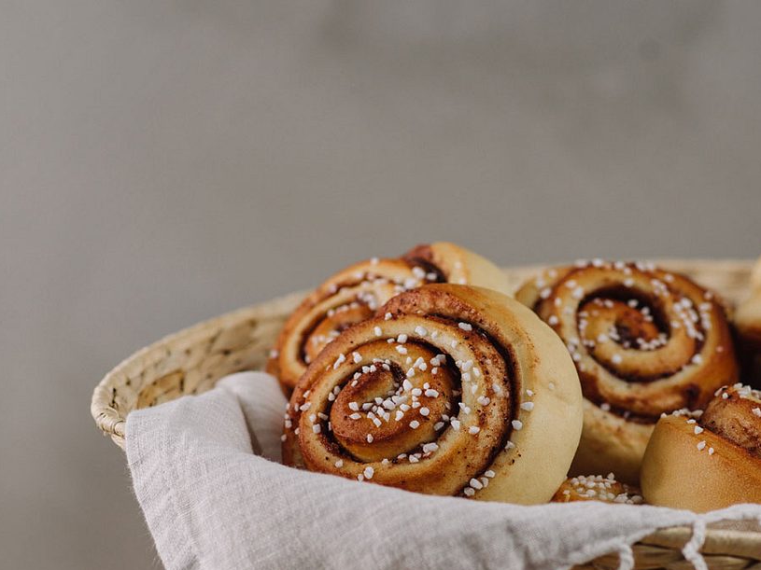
Operator: Going by depth from the camera, is the spiral cinnamon roll seen at (442, 398) the nearer one relative to the spot at (154, 27)?
Robot: yep
Operator: Going by depth from the camera, is the spot at (1, 252) the nearer one relative to the spot at (684, 473)?
Robot: nope
Operator: What's the spatial distance between the spiral cinnamon roll seen at (442, 398) and the spot at (154, 27)?
Robot: Roughly 35.8cm.
